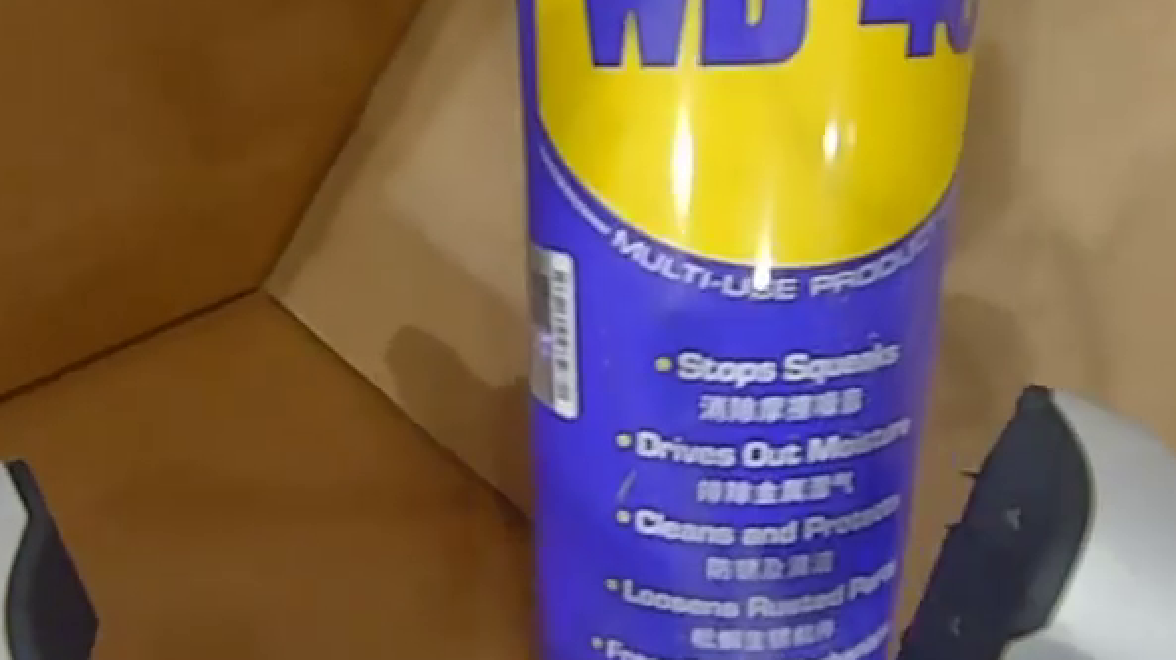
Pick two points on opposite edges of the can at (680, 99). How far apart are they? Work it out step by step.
Actual size ≈ 5.9 cm
Edge pixels: (519, 81), (965, 132)
Size in pixels = √((965 − 519)² + (132 − 81)²) = 449 px
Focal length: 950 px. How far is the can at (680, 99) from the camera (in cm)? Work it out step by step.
Distance = focal length × actual size ÷ size in pixels = 950 × 5.9 ÷ 449 = 12.5 cm
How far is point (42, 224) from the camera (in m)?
0.136
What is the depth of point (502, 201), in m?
0.191
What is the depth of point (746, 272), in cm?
12.0
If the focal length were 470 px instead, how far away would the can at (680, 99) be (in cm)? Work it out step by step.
Distance = focal length × actual size ÷ size in pixels = 470 × 5.9 ÷ 449 = 6.2 cm
